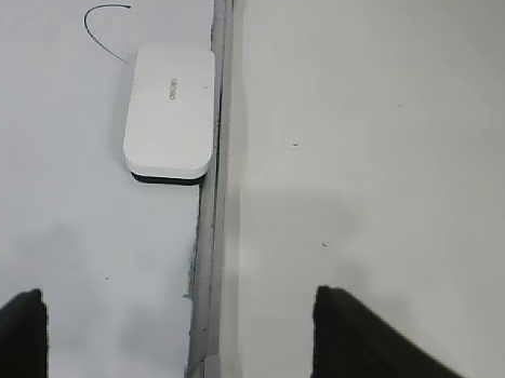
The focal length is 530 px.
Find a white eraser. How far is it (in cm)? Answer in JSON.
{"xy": [168, 135], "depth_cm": 36.8}
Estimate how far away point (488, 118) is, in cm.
45.3
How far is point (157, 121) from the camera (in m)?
0.38
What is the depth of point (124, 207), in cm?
36.3
